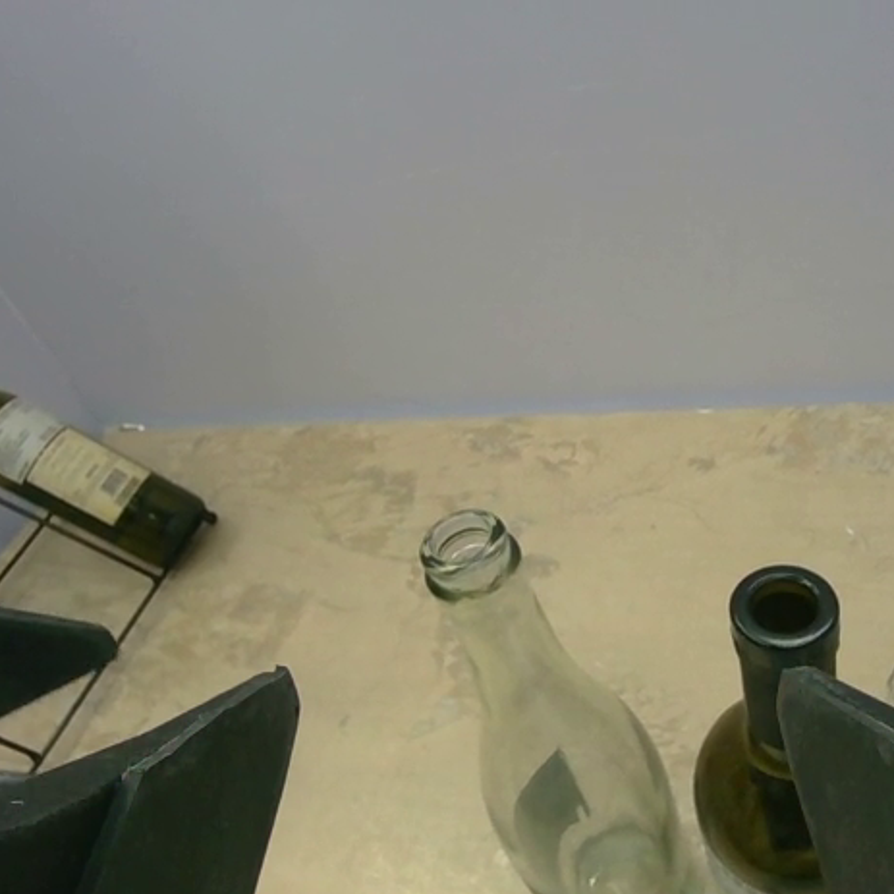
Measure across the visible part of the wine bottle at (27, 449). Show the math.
True size ≈ 7.0 cm
Edges: (8, 489), (46, 413)
Size in the image = √((46 - 8)² + (489 - 413)²) = 85 px
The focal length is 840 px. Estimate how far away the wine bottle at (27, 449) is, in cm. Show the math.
Depth = focal length · true size / size in the image = 840 · 7.0 / 85 = 69.2 cm
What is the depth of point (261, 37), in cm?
62.3
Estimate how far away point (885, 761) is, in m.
0.101
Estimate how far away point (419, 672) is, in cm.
61.2
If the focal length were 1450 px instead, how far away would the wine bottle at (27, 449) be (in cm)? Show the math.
Depth = focal length · true size / size in the image = 1450 · 7.0 / 85 = 119.4 cm
